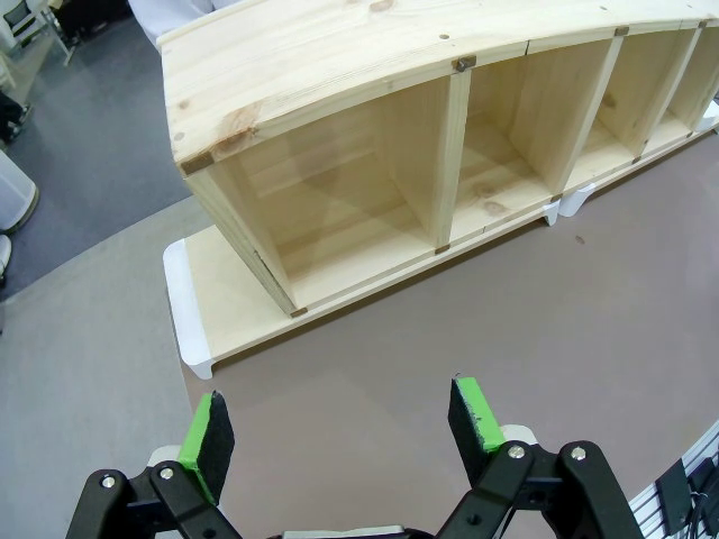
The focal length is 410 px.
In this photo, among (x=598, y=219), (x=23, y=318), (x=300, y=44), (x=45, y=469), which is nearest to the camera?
(x=300, y=44)

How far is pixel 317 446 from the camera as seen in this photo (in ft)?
1.521

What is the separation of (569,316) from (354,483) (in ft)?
1.151

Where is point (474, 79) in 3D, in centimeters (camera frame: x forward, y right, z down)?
(53.5, 18.3, -29.5)

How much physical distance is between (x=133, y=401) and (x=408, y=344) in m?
1.026

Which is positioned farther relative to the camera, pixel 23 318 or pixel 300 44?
pixel 23 318

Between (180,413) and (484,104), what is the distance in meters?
1.112

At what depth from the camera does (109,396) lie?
1.138 m

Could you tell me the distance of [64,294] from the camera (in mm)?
1332

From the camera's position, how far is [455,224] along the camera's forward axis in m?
0.502

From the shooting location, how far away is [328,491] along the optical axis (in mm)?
438

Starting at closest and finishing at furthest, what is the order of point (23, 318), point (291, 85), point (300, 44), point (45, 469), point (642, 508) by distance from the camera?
point (291, 85) → point (300, 44) → point (642, 508) → point (45, 469) → point (23, 318)

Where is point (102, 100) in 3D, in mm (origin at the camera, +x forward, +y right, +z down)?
(1888, -1427, -1024)

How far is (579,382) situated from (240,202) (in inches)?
17.74

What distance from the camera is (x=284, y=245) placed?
0.523 m

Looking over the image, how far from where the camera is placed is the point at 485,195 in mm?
512

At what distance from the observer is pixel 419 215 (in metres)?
0.501

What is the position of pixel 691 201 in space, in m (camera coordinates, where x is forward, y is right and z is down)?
(0.544, 0.616, -0.139)

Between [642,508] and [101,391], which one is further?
[101,391]

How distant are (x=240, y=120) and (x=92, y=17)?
341.3 centimetres

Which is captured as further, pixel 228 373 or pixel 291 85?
pixel 228 373

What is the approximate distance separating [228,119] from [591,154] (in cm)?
53.0

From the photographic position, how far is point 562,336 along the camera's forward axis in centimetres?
48.5
